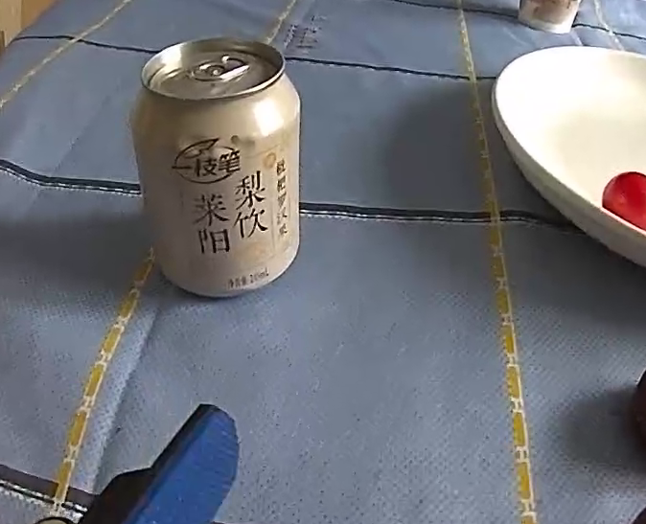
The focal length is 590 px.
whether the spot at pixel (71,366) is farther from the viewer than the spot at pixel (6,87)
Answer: nope
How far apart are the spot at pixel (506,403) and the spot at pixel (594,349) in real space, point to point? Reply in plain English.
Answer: A straight line from the spot at pixel (506,403) to the spot at pixel (594,349) would be 5 centimeters long.
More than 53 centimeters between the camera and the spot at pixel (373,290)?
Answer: nope
